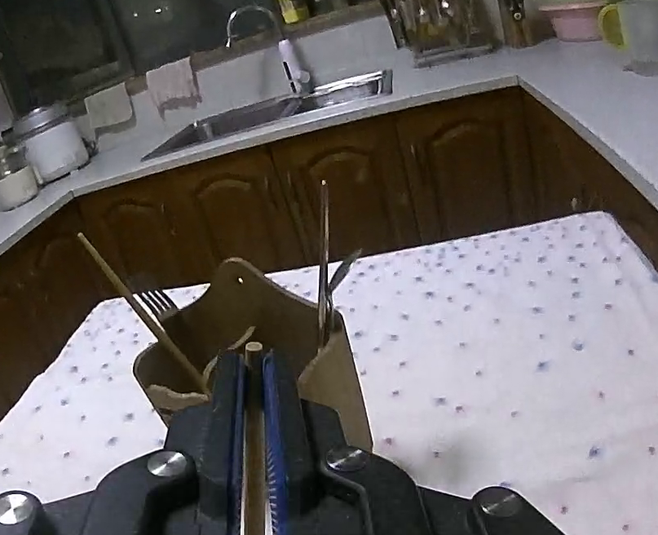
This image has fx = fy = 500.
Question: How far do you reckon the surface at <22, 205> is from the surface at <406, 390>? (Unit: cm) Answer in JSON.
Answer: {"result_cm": 160.7}

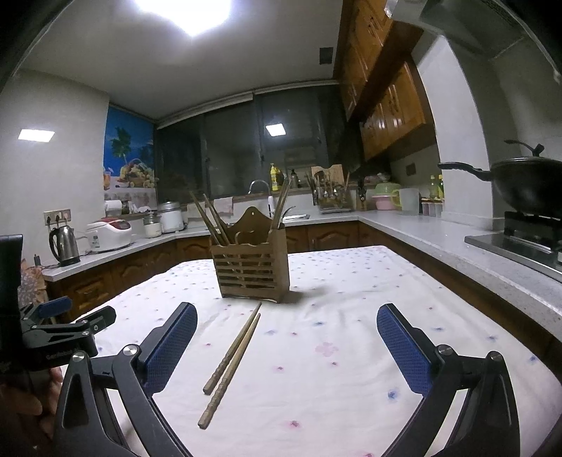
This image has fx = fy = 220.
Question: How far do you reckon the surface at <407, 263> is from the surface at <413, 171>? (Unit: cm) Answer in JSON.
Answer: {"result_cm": 135.0}

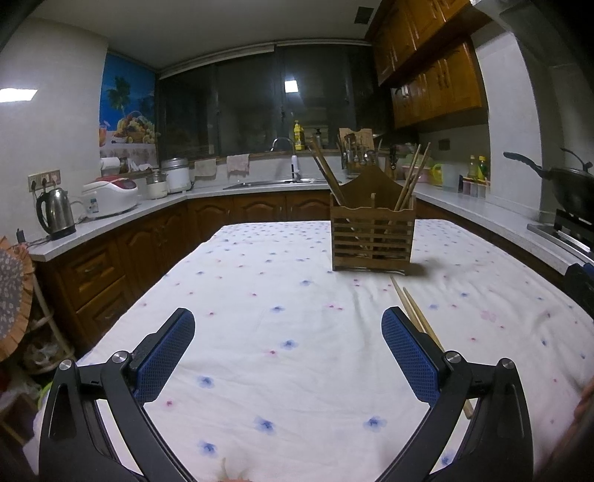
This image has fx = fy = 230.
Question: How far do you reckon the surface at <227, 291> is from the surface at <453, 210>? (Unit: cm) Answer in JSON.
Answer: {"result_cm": 80.4}

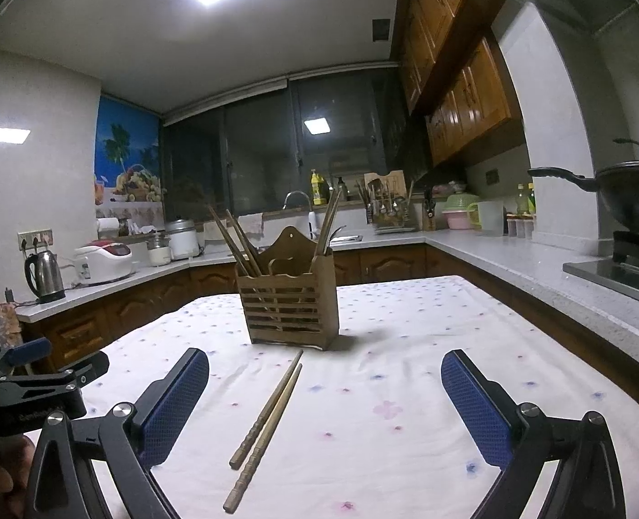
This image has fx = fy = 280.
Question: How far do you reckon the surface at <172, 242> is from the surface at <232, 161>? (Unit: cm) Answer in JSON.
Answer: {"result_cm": 90.4}

